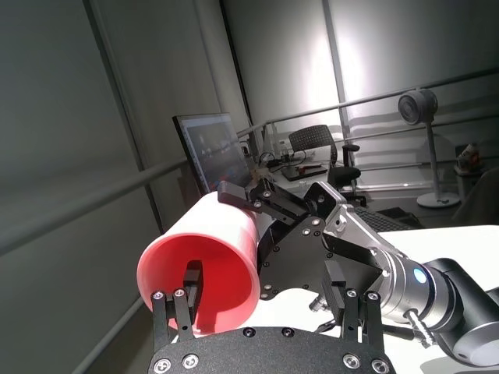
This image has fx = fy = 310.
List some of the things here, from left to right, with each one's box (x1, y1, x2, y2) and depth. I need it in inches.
black computer monitor: [173, 113, 251, 194]; 50.2 in
black office chair: [288, 125, 366, 206]; 112.7 in
white standing fan: [398, 90, 460, 208]; 93.6 in

